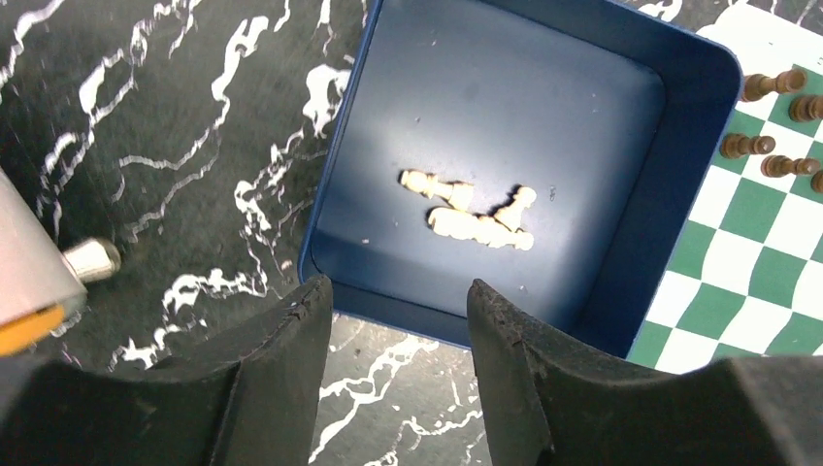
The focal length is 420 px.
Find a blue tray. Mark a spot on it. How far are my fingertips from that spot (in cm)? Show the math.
Where the fingertips would meet: at (397, 287), depth ≈ 14.9 cm
Blue tray: at (558, 96), depth ≈ 25.3 cm
Forward = object depth − fingertip depth = 25.3 − 14.9 = 10.4 cm
Right of the fingertips ≈ 9.6 cm
Down from the fingertips ≈ -10.3 cm
Straight-line distance = √(forward² + right² + down²) = √(10.4² + 9.6² + (-10.3)²) = 17.5 cm
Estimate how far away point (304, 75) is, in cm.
24.1
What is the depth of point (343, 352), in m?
0.274
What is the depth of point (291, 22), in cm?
23.6
